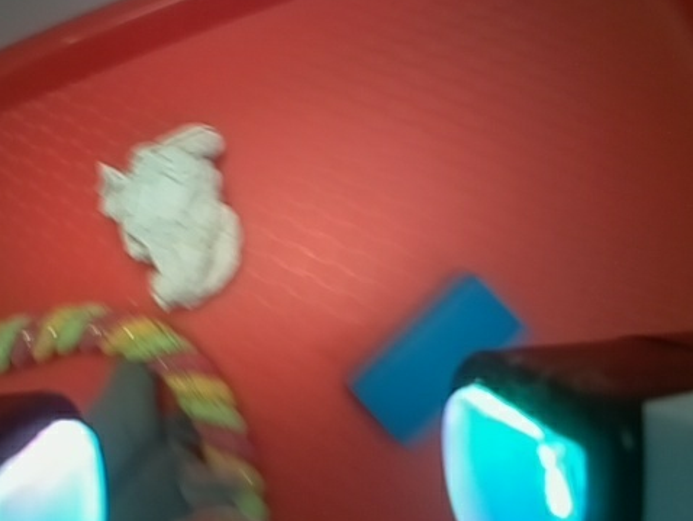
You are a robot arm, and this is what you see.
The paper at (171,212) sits 17 centimeters from the camera.
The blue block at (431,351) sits 18 centimeters from the camera.
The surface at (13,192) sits 18 centimeters from the camera.
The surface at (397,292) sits 19 centimeters from the camera.
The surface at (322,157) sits 19 centimeters from the camera.
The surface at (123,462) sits 15 centimeters from the camera.
